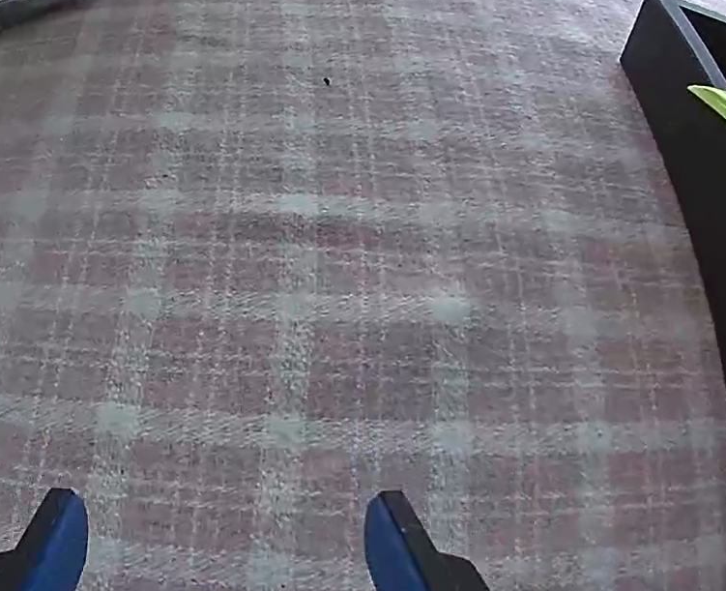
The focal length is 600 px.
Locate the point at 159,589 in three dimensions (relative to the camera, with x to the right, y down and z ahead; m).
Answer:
(-0.051, 0.079, 0.138)

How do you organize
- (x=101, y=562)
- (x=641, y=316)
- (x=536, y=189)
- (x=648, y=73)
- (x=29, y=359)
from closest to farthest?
(x=101, y=562), (x=29, y=359), (x=641, y=316), (x=536, y=189), (x=648, y=73)

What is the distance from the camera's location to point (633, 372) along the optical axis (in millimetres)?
188

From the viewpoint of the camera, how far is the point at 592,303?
198 millimetres

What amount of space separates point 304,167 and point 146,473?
11.8cm

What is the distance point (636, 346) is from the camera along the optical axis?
193mm

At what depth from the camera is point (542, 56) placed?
10.35 inches

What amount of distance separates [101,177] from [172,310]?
0.210ft

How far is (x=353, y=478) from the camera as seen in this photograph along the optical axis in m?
0.160

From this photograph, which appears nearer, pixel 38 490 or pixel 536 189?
pixel 38 490

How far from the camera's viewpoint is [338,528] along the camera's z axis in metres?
0.153

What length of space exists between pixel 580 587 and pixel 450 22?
24.2cm

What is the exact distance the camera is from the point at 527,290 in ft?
0.646

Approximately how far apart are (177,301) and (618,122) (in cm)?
20.6

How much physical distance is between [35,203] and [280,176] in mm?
91

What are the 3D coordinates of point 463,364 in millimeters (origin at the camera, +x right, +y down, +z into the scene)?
(31, 20, 181)

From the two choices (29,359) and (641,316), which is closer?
(29,359)

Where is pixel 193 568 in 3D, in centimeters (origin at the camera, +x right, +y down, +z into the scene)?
(-4.3, 7.3, 14.2)

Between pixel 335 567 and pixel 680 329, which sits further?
pixel 680 329

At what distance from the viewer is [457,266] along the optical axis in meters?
0.197

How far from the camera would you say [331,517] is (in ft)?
0.506

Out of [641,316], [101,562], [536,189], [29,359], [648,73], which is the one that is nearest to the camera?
[101,562]
